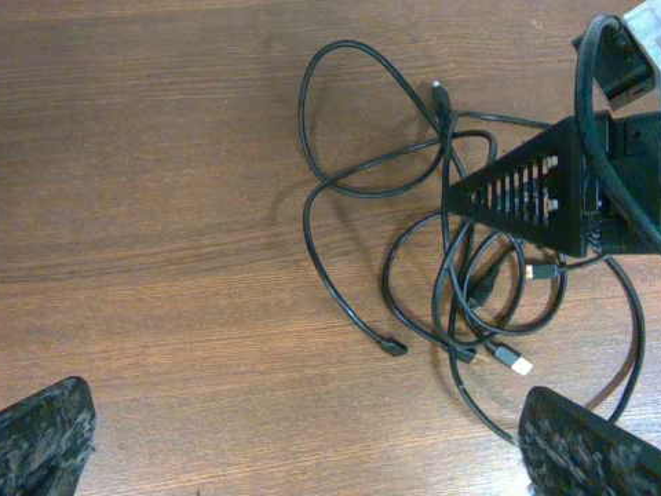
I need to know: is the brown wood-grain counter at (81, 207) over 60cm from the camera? no
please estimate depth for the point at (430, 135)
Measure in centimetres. 44.2cm or so.
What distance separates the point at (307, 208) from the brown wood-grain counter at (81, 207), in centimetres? My estimate is 20.7cm.
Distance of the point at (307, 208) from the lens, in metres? Close to 0.413m.
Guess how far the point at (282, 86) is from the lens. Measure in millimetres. Estimated at 444mm.
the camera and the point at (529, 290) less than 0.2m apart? no
